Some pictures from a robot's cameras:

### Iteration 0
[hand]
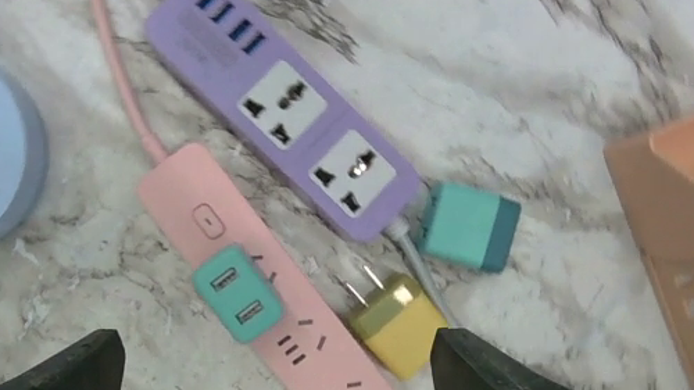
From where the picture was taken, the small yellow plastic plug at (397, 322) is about three hundred seventeen millimetres away.
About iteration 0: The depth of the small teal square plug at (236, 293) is two hundred sixty-three millimetres.

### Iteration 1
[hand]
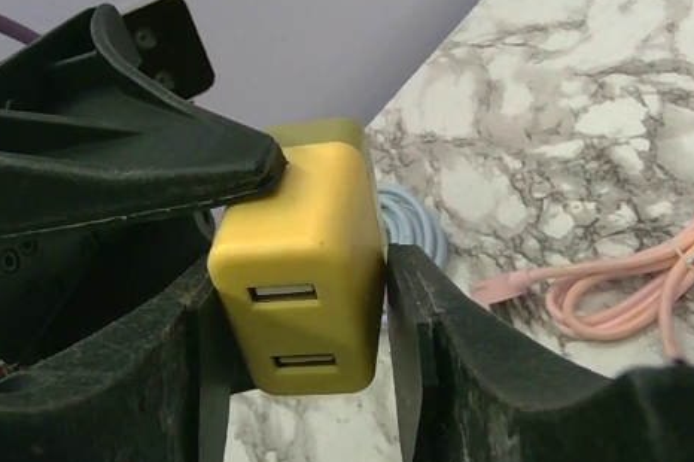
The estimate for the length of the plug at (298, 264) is fifty-five millimetres.
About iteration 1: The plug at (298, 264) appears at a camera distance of one hundred nine millimetres.
